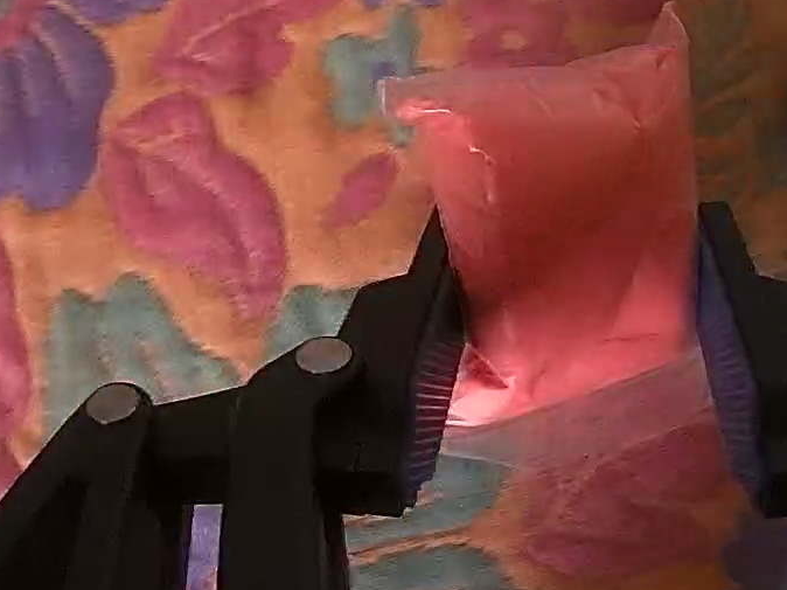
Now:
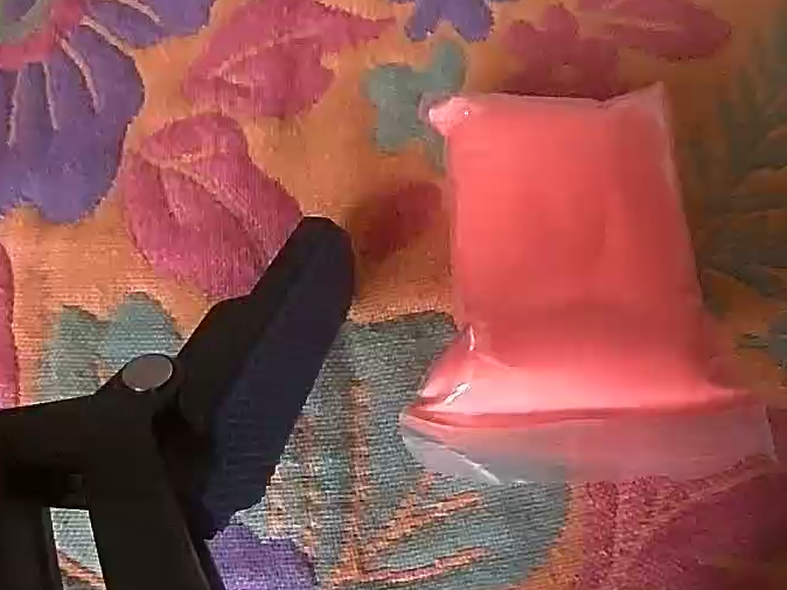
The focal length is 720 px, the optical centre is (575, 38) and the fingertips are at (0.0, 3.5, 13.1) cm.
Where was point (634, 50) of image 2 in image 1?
[583, 14]
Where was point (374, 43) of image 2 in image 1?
[331, 13]
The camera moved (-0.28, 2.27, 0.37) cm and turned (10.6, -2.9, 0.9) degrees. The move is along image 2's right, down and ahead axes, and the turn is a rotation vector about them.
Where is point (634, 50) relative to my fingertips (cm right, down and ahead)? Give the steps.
Match in image 1: (583, 14)
Lens distortion: small
Corrected for the turn = (583, 14) rotated by (-10.6, 2.9, -0.9) degrees = (621, 148)
Parallax in y = 148 - 50 = 98 px
Pixels from centre = 148 - 38 = 110 px
Depth = (focal length * move down - pixels from centre * move ahead) / parallax = (720 * 2.27 - 110 * 0.37) / 98 = (1634.4 - 40.7) / 98 = 1593.7 / 98 = 16.3 cm
Right of the camera = (x - centre x) * depth / focal length = (634 - 575) * 16.3 / 720 = 1.3 cm
Down from the camera = (y - centre y) * depth / focal length = (50 - 38) * 16.3 / 720 = 0.3 cm
Offset = (right, down, depth) - fingertips = (1.3, 0.3, 16.3) - (0.0, 3.5, 13.1) = (1.3, -3.2, 3.2) cm
Would closing now pinch that exact spot? no
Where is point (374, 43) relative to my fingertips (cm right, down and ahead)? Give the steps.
Match in image 1: (331, 13)
Lens distortion: small
Corrected for the turn = (331, 13) rotated by (-10.6, 2.9, -0.9) degrees = (369, 150)
Parallax in y = 150 - 43 = 107 px
Pixels from centre = 150 - 38 = 112 px
Depth = (focal length * move down - pixels from centre * move ahead) / parallax = (720 * 2.27 - 112 * 0.37) / 107 = (1634.4 - 41.44) / 107 = 1592.96 / 107 = 14.9 cm
Right of the camera = (x - centre x) * depth / focal length = (374 - 575) * 14.9 / 720 = -4.2 cm
Down from the camera = (y - centre y) * depth / focal length = (43 - 38) * 14.9 / 720 = 0.1 cm
Offset = (right, down, depth) - fingertips = (-4.2, 0.1, 14.9) - (0.0, 3.5, 13.1) = (-4.2, -3.4, 1.8) cm
Would closing now pinch that exact spot? no
